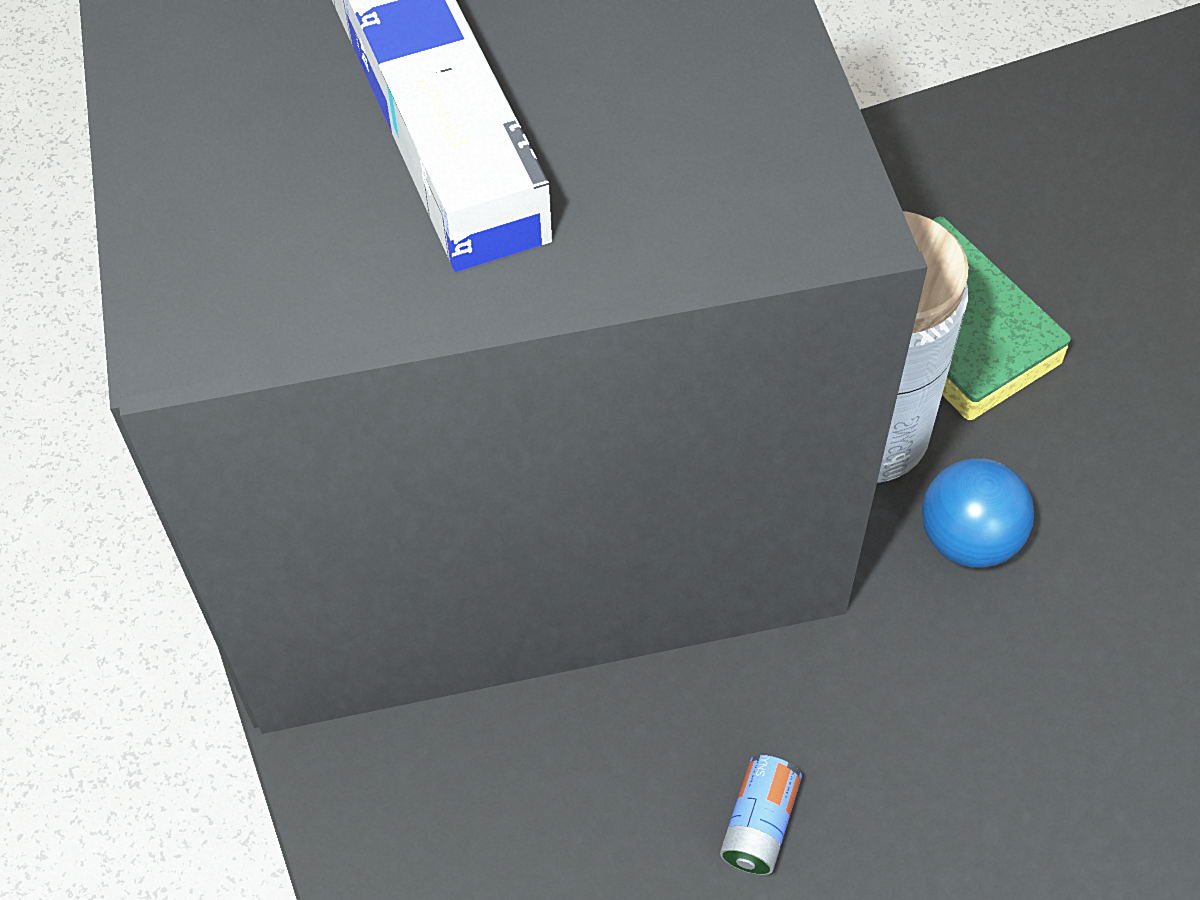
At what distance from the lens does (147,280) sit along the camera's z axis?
25.35 inches

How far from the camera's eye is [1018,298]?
3.152 ft

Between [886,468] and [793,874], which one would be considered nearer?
[793,874]

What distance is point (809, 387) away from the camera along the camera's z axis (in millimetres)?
693

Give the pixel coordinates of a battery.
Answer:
(761, 815)

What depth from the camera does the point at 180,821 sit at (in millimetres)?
1454

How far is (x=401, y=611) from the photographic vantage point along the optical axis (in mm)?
775

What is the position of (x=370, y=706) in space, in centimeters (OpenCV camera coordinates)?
(-11.5, 12.8, 84.8)

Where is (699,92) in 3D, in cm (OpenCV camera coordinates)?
(4.1, -14.6, 69.4)

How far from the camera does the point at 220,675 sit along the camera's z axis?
5.013 feet

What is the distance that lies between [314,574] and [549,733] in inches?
6.88

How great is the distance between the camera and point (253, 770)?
147.8cm

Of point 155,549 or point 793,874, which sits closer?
point 793,874

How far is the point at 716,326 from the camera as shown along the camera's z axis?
2.113ft

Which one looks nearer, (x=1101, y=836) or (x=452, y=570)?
(x=452, y=570)

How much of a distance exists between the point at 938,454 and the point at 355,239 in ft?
1.327

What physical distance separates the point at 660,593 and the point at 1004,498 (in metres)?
0.184

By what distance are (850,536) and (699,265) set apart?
215 mm
